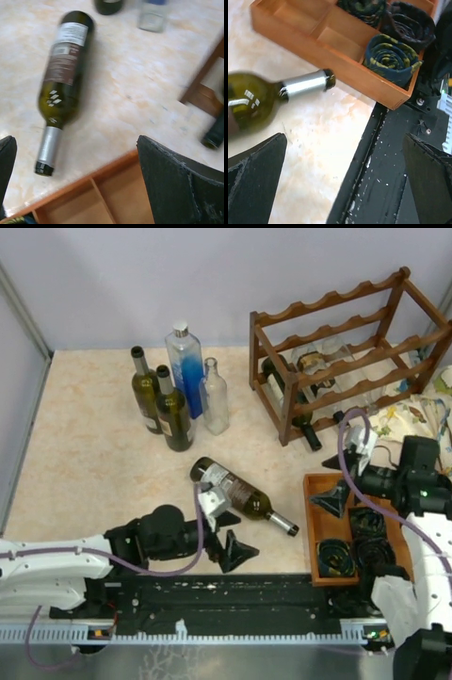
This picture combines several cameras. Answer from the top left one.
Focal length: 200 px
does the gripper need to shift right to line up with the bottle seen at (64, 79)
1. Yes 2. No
2. No

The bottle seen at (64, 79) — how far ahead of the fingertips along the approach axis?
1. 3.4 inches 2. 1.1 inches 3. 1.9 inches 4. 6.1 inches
4. 6.1 inches

